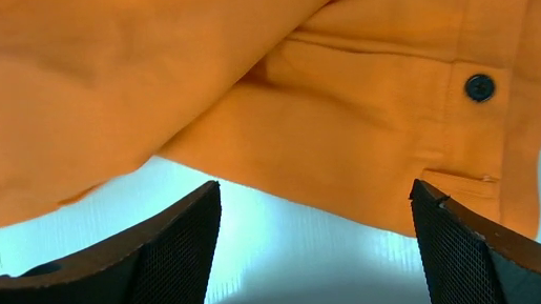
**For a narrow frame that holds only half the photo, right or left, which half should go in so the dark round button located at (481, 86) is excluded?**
left

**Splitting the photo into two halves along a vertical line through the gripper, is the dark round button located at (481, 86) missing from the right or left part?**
left

